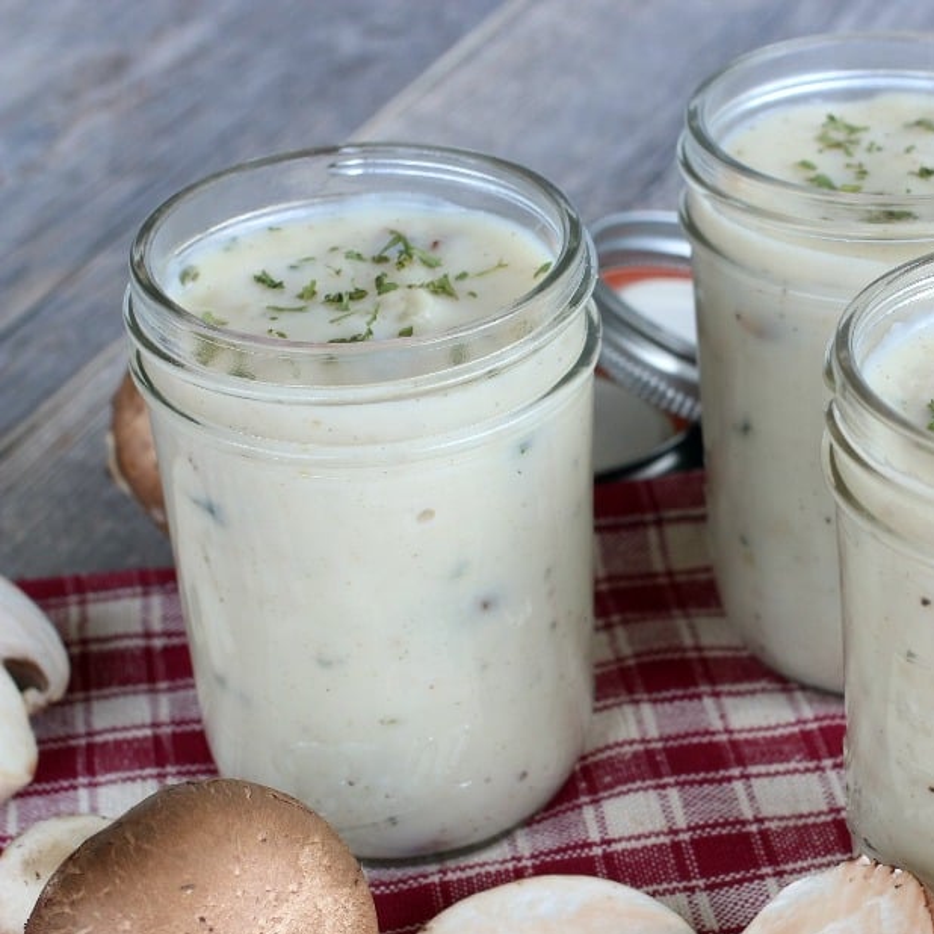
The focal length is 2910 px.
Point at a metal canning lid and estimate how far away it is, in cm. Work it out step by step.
Position in the image: (646, 346)
Endpoints: (643, 210), (646, 476)
Apparent span = sqrt((646 - 643)^2 + (476 - 210)^2) = 266 px
True span: about 5.1 cm
Distance = focal length * true span / apparent span = 2910 * 5.1 / 266 = 55.8 cm
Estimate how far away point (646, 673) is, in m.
0.485
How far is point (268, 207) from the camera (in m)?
0.434
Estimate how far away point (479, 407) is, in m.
0.400
